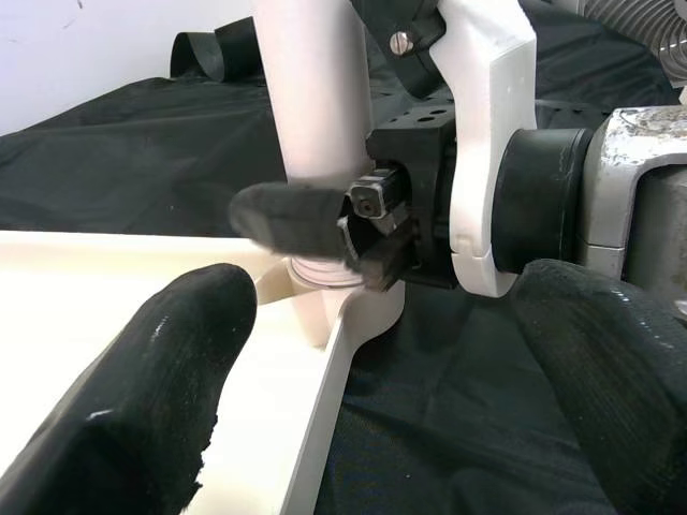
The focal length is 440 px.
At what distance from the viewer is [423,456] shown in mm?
166

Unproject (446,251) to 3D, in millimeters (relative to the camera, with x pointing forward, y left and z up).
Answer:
(124, -29, 3)

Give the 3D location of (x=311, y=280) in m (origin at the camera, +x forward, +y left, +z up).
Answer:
(0.178, 0.013, -0.008)

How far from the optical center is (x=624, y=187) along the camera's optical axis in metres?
0.09

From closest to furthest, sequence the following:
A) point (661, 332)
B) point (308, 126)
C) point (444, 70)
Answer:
point (661, 332)
point (444, 70)
point (308, 126)

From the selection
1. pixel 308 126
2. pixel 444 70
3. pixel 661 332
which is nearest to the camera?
pixel 661 332

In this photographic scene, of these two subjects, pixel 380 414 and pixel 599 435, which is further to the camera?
pixel 380 414

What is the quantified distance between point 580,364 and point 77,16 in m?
0.67

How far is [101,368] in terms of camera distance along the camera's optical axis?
61 mm

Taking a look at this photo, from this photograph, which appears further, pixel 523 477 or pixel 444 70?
pixel 523 477

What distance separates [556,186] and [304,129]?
0.262ft

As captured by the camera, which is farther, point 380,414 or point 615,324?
point 380,414

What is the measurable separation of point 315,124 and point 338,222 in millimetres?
38

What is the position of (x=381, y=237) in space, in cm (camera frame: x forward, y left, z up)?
(12.8, -1.1, 0.7)

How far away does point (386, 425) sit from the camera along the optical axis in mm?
179

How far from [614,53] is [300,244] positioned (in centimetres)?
51.3

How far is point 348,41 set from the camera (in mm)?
135

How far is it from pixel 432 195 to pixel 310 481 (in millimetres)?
101

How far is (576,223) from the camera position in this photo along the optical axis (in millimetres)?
104

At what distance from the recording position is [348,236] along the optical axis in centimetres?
12.8

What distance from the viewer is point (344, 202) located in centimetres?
12.6

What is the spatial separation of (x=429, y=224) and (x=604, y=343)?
0.06m

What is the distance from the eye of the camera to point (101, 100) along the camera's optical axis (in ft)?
1.86
